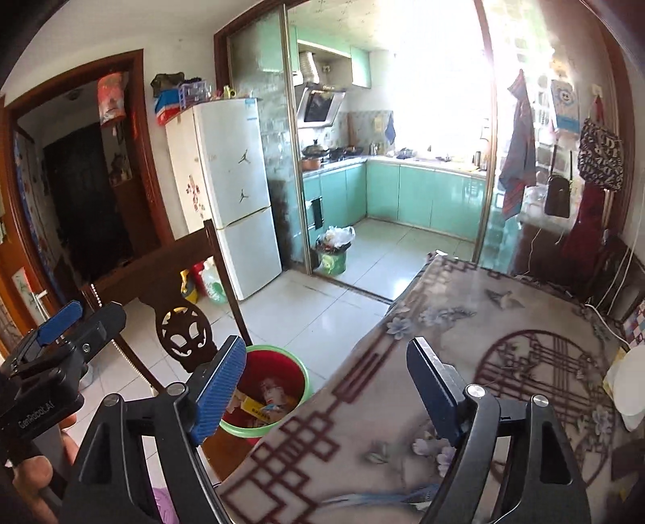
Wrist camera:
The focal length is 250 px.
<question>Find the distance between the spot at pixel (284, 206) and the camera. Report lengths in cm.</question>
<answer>193</answer>
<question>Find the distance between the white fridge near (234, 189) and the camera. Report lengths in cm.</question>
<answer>149</answer>
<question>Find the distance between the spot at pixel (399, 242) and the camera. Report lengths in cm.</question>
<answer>249</answer>
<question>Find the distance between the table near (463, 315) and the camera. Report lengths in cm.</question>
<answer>52</answer>
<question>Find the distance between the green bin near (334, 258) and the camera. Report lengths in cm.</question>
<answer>197</answer>
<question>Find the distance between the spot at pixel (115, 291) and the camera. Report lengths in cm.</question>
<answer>46</answer>
